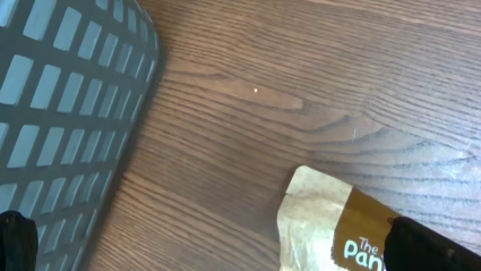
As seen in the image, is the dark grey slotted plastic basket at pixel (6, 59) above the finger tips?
yes
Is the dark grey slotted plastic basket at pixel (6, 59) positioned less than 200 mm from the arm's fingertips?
yes
